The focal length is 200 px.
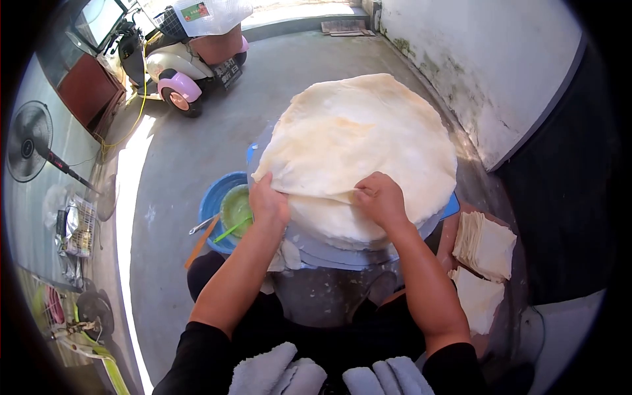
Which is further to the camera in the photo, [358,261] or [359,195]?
[358,261]

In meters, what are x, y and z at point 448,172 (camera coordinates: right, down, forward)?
(0.336, -0.037, 0.428)

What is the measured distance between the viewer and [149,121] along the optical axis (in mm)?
1265

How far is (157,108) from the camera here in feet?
4.028

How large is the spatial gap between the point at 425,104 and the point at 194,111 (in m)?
1.302

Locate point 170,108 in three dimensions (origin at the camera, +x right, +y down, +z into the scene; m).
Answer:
(-1.151, -0.620, 1.226)

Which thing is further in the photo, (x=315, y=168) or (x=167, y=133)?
(x=167, y=133)

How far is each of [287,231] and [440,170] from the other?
1.388 ft

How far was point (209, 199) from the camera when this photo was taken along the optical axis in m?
0.803

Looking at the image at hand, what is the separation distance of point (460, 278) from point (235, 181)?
3.217 ft

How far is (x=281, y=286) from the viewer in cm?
71.3

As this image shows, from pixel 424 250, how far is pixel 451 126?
1.129 m

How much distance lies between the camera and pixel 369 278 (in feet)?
2.383

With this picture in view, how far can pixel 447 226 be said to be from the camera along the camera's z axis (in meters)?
0.629

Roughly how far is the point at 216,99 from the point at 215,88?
0.265ft

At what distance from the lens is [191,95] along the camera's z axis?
0.984 m

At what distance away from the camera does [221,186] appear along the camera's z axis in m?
0.838

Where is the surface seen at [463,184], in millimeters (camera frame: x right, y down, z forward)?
(845, -14, 930)

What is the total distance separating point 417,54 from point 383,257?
162.2cm

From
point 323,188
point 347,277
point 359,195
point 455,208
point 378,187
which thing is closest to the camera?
point 378,187

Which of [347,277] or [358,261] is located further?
[347,277]

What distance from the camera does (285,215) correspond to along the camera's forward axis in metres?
0.379

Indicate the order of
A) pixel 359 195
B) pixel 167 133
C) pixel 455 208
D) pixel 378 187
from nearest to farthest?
1. pixel 378 187
2. pixel 359 195
3. pixel 455 208
4. pixel 167 133
